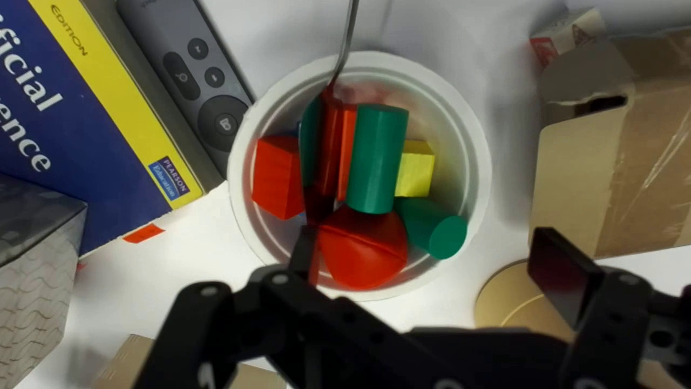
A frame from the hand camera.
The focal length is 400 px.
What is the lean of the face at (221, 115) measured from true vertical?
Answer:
~89°
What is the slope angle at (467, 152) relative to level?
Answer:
~61°
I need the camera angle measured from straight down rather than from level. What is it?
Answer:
~20°
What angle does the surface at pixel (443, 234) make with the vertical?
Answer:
~69°
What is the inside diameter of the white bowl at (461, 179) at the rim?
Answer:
~14.1 centimetres
